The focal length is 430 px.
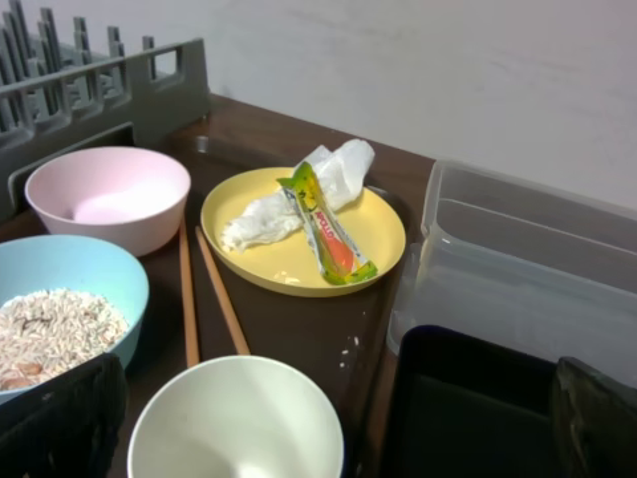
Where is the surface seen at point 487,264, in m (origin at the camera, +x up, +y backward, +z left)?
(-0.015, -0.252, -0.101)

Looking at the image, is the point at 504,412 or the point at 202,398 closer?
the point at 202,398

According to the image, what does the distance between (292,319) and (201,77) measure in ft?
1.277

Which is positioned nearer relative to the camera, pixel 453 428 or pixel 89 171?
pixel 453 428

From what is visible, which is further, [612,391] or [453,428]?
[453,428]

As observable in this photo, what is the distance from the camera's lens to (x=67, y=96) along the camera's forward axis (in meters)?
0.389

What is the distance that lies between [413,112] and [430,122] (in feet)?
0.089

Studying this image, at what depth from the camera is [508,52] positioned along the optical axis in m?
0.498

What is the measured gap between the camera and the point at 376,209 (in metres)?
0.433

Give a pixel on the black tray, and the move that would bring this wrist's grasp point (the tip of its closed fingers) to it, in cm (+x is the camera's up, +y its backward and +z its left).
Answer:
(482, 406), offset (-7.8, -19.0, -10.7)

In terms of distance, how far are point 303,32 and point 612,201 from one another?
458 mm

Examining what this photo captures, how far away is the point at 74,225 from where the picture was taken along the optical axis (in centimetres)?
30.3

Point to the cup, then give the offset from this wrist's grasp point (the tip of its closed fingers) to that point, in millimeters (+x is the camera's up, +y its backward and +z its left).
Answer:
(236, 418), offset (-54, -119, 43)

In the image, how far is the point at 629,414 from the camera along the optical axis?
66 millimetres

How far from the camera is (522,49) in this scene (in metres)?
0.491

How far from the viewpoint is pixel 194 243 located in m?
0.373

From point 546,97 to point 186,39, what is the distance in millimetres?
503

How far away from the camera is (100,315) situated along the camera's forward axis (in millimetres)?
283

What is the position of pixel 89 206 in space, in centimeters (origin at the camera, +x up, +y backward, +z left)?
(2.9, -38.8, 20.3)
